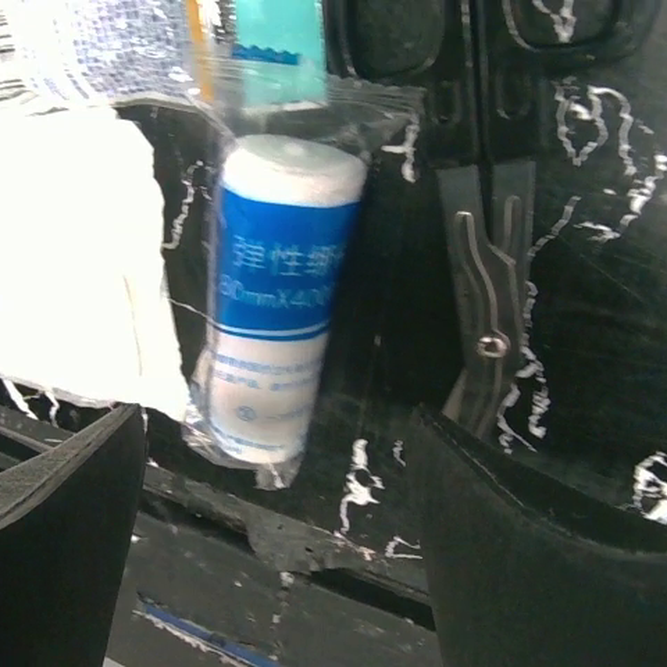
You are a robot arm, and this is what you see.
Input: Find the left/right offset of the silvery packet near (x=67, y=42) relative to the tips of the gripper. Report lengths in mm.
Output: 48 mm to the left
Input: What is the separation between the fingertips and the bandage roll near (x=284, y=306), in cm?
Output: 3.0 cm
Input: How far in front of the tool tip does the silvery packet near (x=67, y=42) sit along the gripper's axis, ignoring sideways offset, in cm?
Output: 6.5 cm
